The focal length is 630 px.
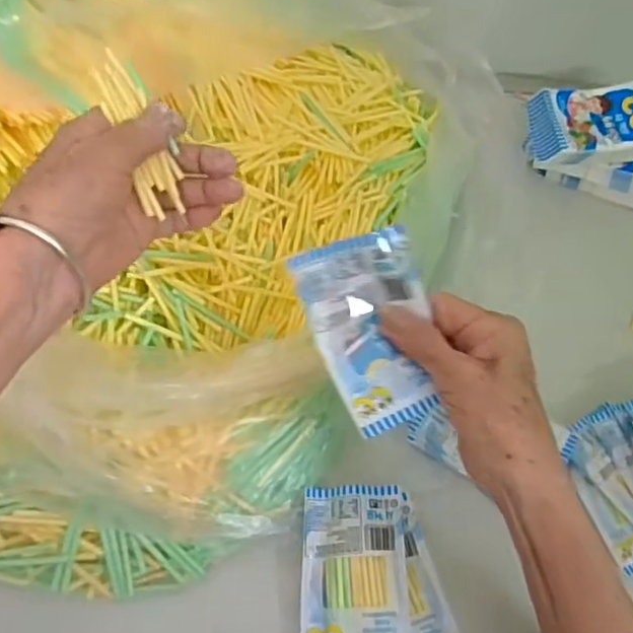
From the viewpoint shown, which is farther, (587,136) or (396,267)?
(587,136)

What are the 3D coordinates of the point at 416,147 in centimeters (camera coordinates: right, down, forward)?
(8.5, -14.3, 54.3)

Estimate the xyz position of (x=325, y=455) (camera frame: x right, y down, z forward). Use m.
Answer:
(0.006, 0.094, 0.424)

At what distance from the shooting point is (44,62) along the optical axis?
0.483 metres

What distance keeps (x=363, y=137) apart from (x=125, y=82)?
228 mm

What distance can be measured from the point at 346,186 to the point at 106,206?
0.723 ft

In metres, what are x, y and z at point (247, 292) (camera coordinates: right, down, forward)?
(-0.049, -0.016, 0.462)

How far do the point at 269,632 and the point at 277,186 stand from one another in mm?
318

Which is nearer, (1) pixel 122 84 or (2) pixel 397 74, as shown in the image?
(1) pixel 122 84

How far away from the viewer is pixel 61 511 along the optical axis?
0.366m

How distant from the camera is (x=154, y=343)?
1.423ft

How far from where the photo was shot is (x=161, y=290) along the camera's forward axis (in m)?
0.443

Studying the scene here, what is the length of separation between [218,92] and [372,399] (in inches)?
12.24

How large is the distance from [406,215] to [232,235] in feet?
0.443

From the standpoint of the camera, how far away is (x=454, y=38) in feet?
2.219

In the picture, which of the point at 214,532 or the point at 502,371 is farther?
the point at 214,532

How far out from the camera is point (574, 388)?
1.513ft

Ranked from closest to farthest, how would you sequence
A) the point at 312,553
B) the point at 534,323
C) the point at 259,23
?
the point at 312,553, the point at 534,323, the point at 259,23

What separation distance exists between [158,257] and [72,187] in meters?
0.156

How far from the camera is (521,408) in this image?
0.994 feet

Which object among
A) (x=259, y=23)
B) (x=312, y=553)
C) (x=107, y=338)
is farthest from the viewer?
(x=259, y=23)

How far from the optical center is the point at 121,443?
0.387 metres

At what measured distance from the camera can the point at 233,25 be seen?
546 millimetres
